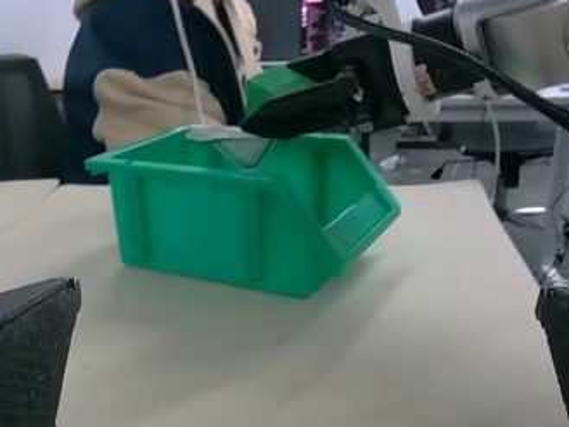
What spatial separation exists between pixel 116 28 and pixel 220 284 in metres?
0.56

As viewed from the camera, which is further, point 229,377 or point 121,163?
point 121,163

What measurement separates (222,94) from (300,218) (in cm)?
56.5

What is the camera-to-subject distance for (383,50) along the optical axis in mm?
405

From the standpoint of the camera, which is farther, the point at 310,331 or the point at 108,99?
the point at 108,99

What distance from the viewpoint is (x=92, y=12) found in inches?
35.85

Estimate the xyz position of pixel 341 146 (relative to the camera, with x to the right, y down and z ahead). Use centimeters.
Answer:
(4.0, -4.8, 49.3)

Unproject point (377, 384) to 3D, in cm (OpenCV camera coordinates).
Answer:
(4.6, 8.6, 33.6)

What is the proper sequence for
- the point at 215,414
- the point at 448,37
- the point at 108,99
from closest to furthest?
the point at 215,414 → the point at 448,37 → the point at 108,99

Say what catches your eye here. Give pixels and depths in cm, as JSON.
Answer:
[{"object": "hoodie", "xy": [163, 37], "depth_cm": 89.7}]

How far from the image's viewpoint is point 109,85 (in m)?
0.88

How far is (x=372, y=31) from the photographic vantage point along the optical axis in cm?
38.6

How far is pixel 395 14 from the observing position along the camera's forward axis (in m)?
0.40

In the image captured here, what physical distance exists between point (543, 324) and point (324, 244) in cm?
30.9

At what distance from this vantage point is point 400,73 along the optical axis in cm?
40.3

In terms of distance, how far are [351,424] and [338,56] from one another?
227 millimetres

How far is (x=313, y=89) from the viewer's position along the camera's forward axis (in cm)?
42.6

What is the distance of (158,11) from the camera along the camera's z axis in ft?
2.94
